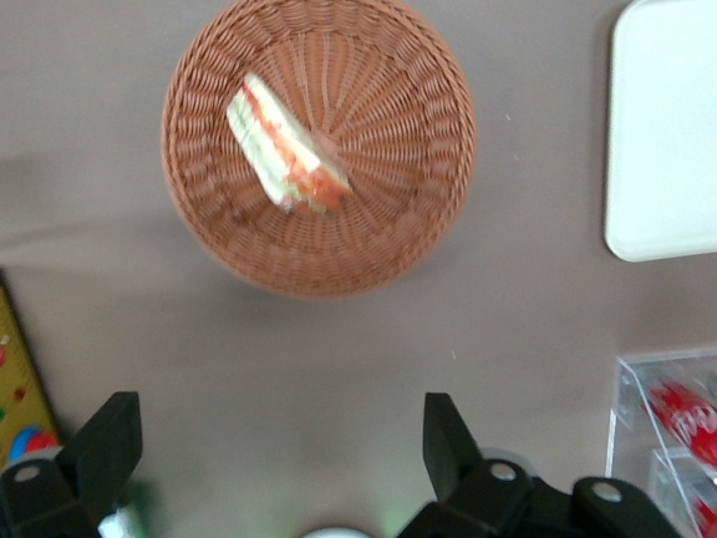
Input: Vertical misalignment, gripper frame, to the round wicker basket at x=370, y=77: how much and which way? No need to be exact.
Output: up 16 cm
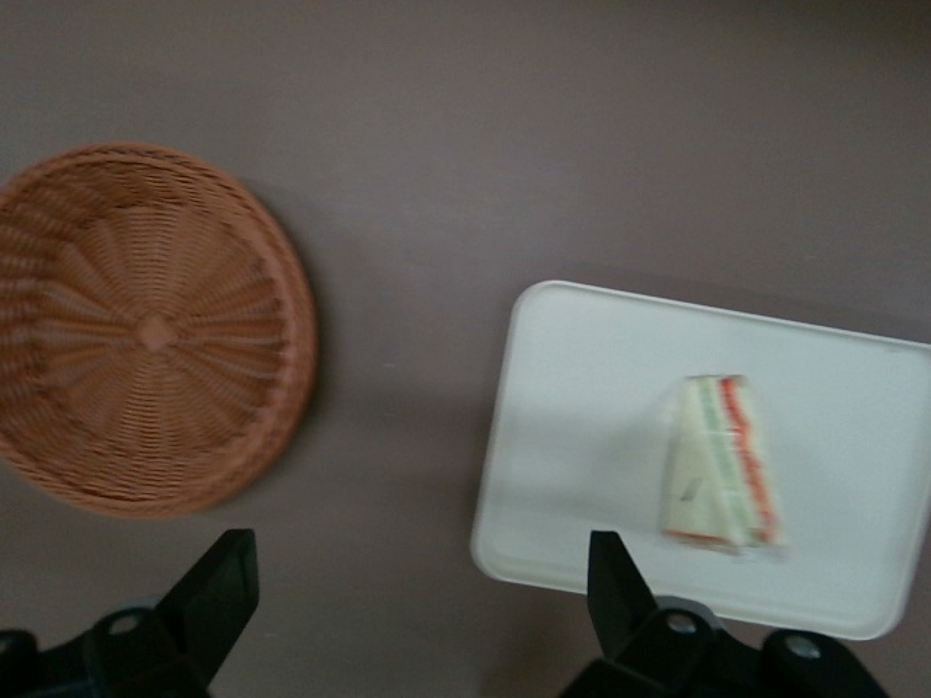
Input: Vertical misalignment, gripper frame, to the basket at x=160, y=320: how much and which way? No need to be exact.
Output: up 3 cm
